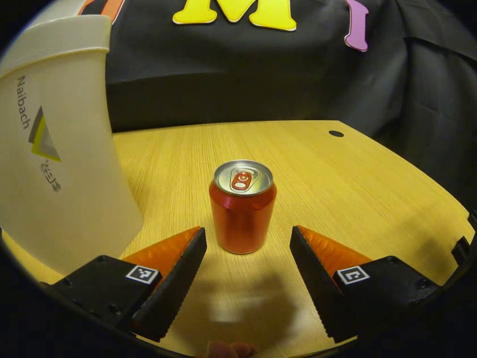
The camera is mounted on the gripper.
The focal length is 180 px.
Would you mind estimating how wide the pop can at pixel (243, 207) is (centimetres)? 5.4 centimeters.
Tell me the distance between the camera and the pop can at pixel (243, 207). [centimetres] 13.8 centimeters.
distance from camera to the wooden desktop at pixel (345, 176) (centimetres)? 33.1 centimeters.
